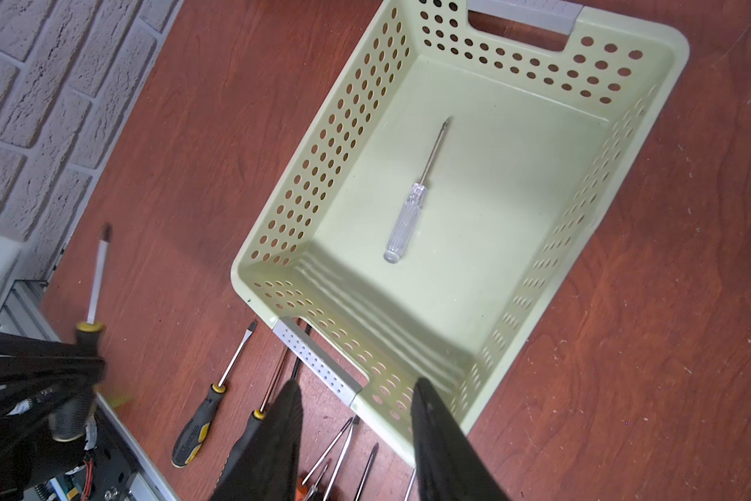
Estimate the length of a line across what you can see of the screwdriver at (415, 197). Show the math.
Actual size ≈ 14.7 cm
Endpoints: (389, 262), (449, 116)
Size in the image = √((449 - 389)² + (262 - 116)²) = 158 px
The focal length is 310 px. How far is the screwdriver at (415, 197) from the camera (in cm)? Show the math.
Distance from the camera = focal length · actual size / size in the image = 310 · 14.7 / 158 = 28.8 cm
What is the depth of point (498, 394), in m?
0.251
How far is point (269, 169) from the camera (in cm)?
38.2
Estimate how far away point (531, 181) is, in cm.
27.0
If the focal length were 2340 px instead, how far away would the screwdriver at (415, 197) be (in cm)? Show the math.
Distance from the camera = focal length · actual size / size in the image = 2340 · 14.7 / 158 = 217.7 cm
